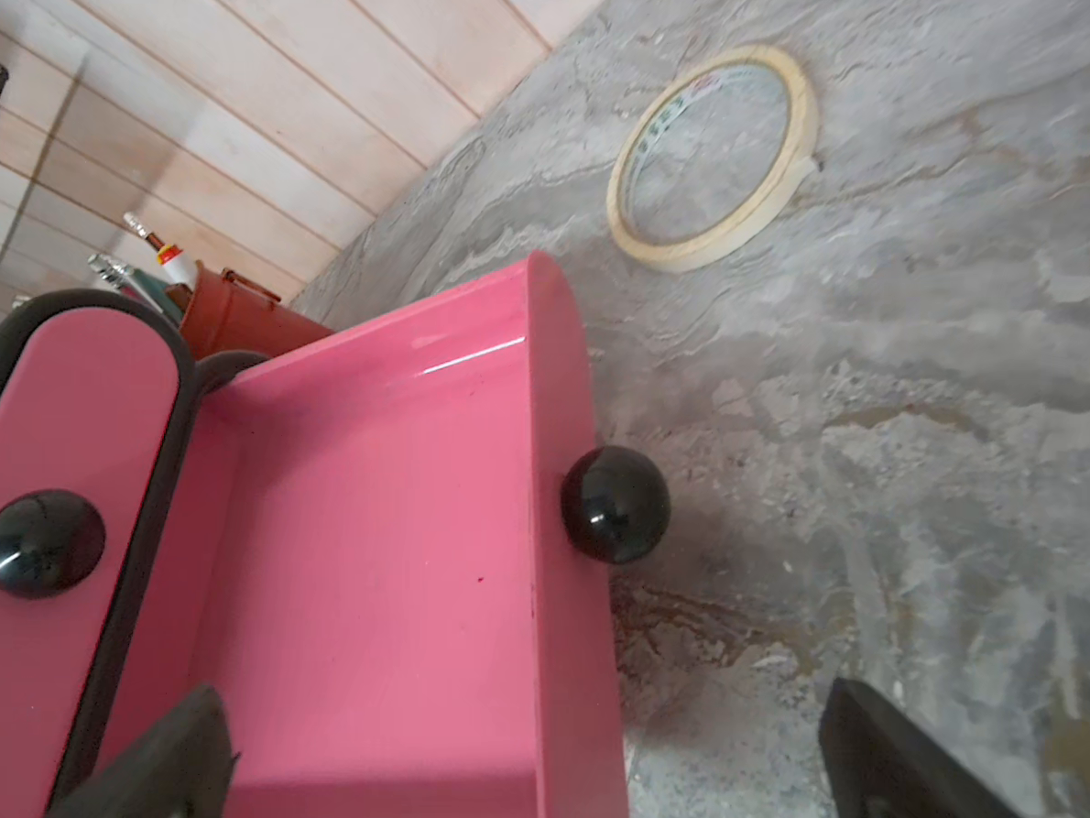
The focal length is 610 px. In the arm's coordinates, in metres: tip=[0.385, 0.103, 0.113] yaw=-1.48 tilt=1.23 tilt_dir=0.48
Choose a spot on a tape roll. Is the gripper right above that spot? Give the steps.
Tape roll: at (718, 242)
Where the gripper would land: (833, 757)
Error right in the picture ≈ 0.002 m
Error up in the picture ≈ 0.156 m
Picture right, in the arm's axes = (cos(yaw), sin(yaw)) = (cos(-1.48), sin(-1.48)) = (0.091, -0.996)
Picture up, in the arm's axes = (-sin(yaw), cos(yaw)) = (0.996, 0.091)
Move = error right * picture right + error up * picture up = 0.002 * (0.091, -0.996) + 0.156 * (0.996, 0.091) = (0.156, 0.012) m
New position = tip + move = (0.385, 0.103) + (0.156, 0.012) = (0.541, 0.115) m
Distance to move = sqrt(0.156^2 + 0.012^2) = 0.156 m
Lined up (within 0.02 m)? 0.156 >= 0.02, so no
